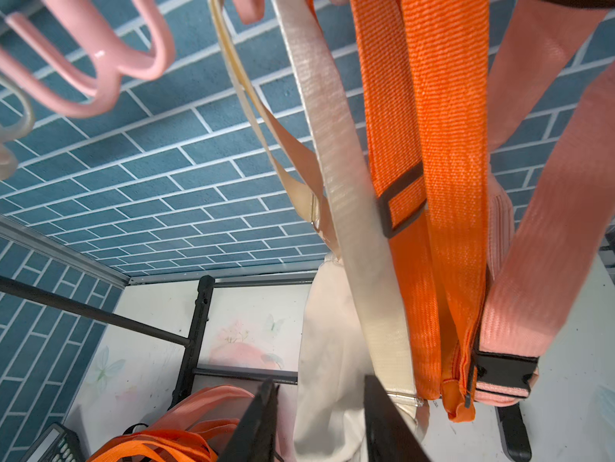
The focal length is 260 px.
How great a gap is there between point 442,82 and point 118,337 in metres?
0.875

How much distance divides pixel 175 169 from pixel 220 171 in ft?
0.247

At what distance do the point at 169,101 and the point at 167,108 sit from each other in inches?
0.48

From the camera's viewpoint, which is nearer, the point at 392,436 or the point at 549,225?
the point at 392,436

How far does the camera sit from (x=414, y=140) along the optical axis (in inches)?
5.21

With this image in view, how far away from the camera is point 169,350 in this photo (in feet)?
2.024

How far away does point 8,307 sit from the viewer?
604 mm

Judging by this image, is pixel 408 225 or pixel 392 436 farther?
pixel 408 225

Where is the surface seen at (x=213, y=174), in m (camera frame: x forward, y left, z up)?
(0.423, 0.149, 0.083)

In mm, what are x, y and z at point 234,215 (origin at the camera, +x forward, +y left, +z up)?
(509, 141, 26)

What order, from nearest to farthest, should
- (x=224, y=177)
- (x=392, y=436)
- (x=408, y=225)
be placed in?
(x=392, y=436) < (x=408, y=225) < (x=224, y=177)

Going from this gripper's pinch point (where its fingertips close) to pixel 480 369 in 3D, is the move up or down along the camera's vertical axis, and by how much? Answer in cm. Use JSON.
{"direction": "down", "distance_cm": 5.8}

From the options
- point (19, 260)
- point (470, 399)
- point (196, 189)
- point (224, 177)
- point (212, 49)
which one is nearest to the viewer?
point (470, 399)

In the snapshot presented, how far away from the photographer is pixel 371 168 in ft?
0.430

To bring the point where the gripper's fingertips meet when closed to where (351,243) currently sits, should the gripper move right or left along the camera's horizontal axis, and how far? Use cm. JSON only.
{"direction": "right", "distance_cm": 2.0}

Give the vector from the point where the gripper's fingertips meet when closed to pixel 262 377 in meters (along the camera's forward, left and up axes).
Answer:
(0.406, 0.090, -0.213)

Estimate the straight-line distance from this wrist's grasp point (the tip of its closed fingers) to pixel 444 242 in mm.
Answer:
102

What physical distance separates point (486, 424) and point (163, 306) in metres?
0.730

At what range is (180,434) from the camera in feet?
1.388

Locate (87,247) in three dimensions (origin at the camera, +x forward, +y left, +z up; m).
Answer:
(0.685, 0.570, -0.041)

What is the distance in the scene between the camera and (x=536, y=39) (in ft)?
0.476

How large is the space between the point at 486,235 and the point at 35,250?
3.025ft

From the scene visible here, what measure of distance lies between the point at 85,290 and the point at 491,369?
3.101ft

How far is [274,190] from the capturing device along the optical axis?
0.440 meters

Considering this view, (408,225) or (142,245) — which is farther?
(142,245)

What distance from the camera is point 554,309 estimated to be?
0.132m

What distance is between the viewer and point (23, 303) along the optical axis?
628 millimetres
